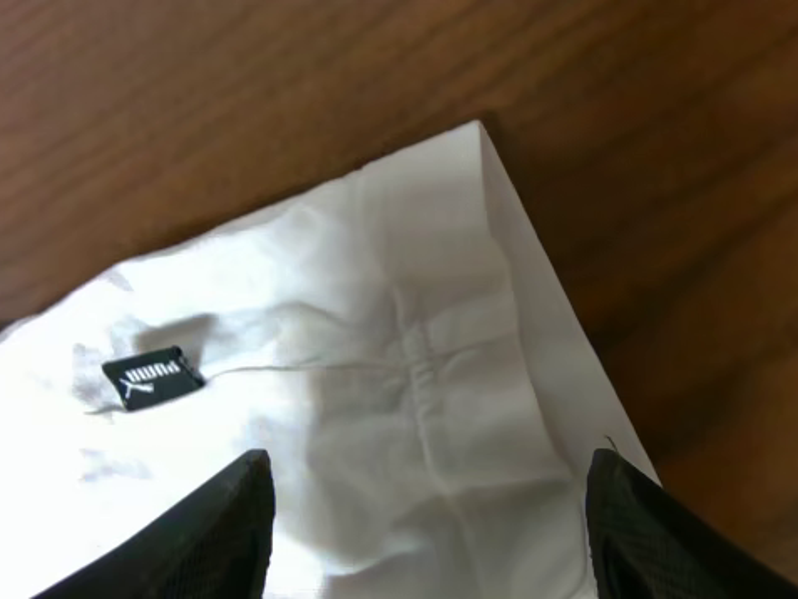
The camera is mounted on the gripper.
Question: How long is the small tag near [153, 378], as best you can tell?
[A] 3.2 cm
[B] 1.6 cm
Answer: B

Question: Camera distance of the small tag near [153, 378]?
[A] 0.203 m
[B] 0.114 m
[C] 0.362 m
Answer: B

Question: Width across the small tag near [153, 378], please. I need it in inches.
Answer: 0.4 in.

